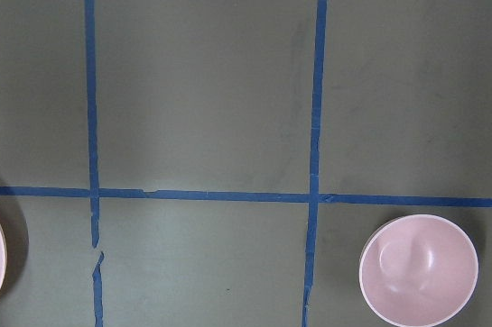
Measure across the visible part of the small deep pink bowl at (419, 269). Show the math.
Physical span ≈ 11.7 cm
Opposite edges: (359, 271), (478, 271)
Apparent span = 478 - 359 = 119 px
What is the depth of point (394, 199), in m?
0.462
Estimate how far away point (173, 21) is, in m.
0.431
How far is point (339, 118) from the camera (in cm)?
44.6
